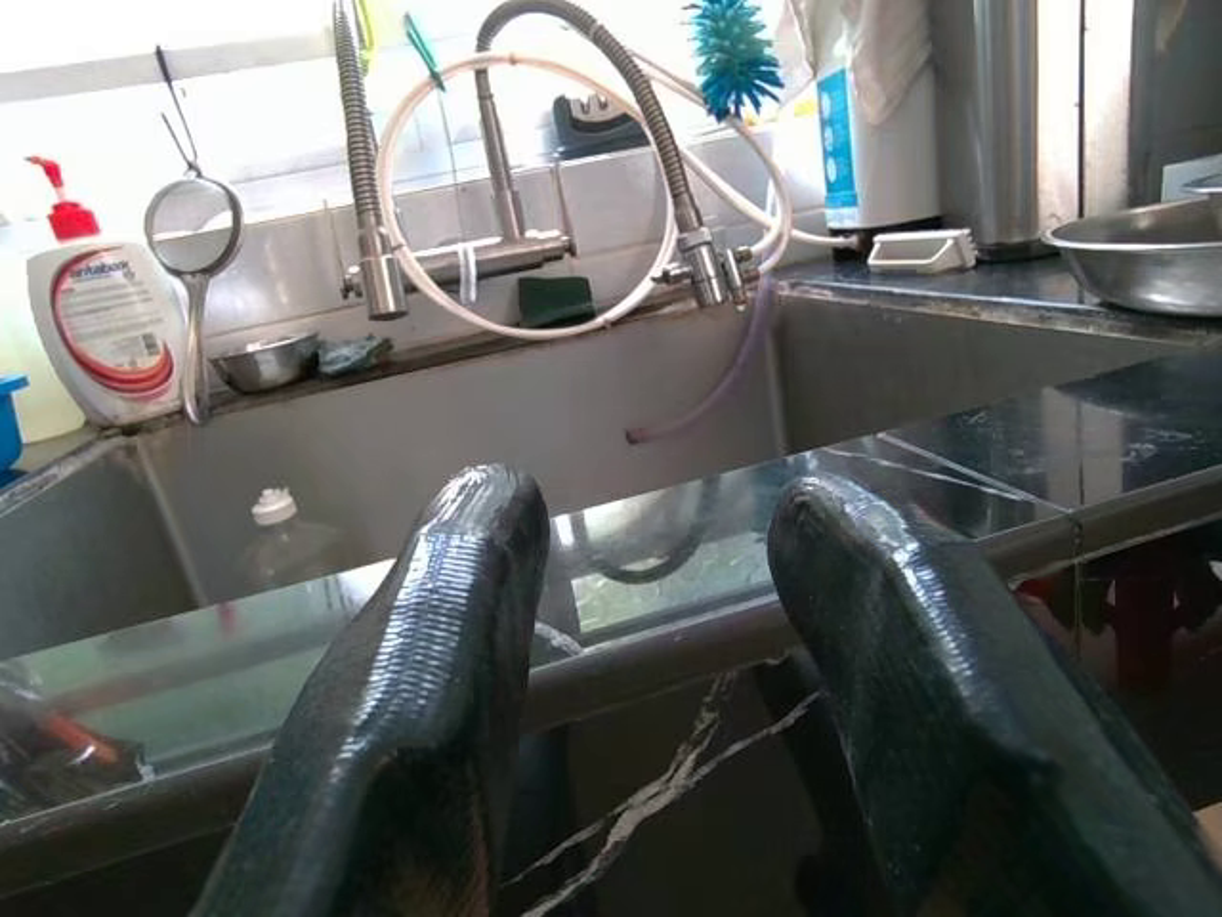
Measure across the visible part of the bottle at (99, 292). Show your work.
True size ≈ 18.5 cm
Endpoints: (47, 161), (149, 417)
Apparent size = √((149 - 47)² + (417 - 161)²) = 276 px
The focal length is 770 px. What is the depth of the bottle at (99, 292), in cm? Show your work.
Distance from the camera = focal length × true size / apparent size = 770 × 18.5 / 276 = 51.6 cm
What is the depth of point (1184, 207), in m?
0.38
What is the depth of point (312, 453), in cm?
59.5
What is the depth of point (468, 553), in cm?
7.3
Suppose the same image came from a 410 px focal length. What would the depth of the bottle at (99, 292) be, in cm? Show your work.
Distance from the camera = focal length × true size / apparent size = 410 × 18.5 / 276 = 27.5 cm
